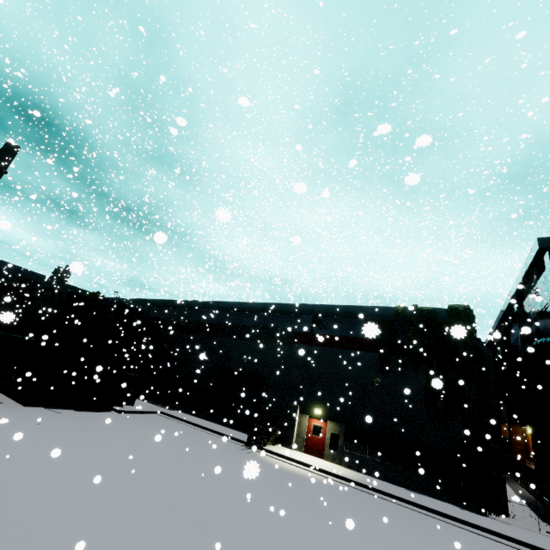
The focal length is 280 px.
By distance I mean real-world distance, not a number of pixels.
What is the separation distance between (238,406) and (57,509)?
55.3 feet

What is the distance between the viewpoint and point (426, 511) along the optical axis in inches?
525

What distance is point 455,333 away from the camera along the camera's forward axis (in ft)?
10.1

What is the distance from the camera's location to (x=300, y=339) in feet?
74.6

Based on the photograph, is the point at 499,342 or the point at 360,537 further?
the point at 499,342

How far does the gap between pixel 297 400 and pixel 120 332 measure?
56.2ft

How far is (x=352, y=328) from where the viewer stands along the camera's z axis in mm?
21219

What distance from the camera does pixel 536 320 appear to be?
21672mm

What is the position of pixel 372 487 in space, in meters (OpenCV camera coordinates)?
(5.24, 11.42, 14.77)

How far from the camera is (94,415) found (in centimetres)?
1873

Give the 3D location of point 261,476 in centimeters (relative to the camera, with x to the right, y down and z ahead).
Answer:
(-66, 1002, 1367)

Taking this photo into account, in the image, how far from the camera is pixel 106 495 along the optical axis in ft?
29.1

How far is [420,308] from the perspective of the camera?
1919 cm

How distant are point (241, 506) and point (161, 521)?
315 cm

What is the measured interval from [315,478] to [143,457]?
30.0ft

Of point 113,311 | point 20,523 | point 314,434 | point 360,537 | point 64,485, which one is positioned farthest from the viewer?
point 113,311

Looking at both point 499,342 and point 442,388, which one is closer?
point 442,388

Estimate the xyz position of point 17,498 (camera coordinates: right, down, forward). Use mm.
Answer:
(-7221, 6280, 7715)

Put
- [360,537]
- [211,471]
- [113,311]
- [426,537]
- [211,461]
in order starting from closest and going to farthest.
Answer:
[360,537] → [426,537] → [211,471] → [211,461] → [113,311]

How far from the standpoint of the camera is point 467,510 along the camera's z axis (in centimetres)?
1415

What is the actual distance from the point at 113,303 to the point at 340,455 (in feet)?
69.6

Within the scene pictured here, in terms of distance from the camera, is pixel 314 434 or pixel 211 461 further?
pixel 314 434

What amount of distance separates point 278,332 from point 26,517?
61.3 ft
